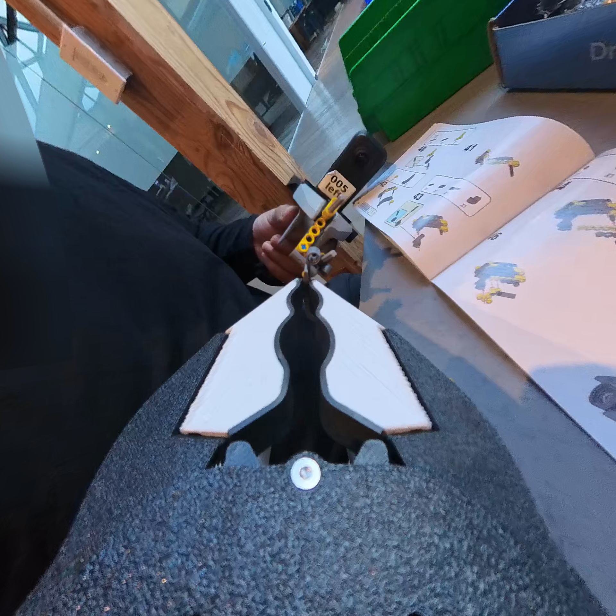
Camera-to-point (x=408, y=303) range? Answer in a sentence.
Along the camera's viewing axis, point (x=408, y=303) is 216 mm out.

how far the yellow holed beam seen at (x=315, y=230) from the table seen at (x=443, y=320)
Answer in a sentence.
Taking depth into account, the yellow holed beam seen at (x=315, y=230) and the table seen at (x=443, y=320) are 116 mm apart.

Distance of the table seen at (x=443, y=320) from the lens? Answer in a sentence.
The distance between the lens and the table seen at (x=443, y=320) is 190 mm.

